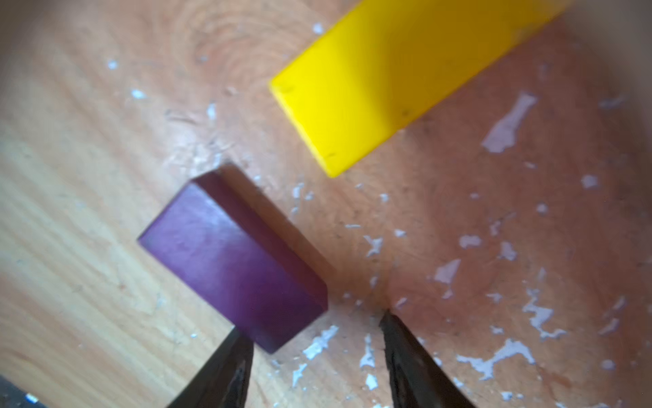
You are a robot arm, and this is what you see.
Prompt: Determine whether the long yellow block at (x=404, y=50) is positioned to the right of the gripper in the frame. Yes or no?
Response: yes

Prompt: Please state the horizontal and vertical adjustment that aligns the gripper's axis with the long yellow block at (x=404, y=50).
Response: 2.1 centimeters right, 9.4 centimeters up

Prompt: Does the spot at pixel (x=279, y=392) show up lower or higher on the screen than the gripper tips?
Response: lower

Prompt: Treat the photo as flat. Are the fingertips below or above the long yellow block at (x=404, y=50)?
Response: below

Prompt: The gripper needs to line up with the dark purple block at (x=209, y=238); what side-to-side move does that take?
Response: 3.4 centimeters left

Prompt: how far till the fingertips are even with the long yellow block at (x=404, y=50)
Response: 0.6 centimeters

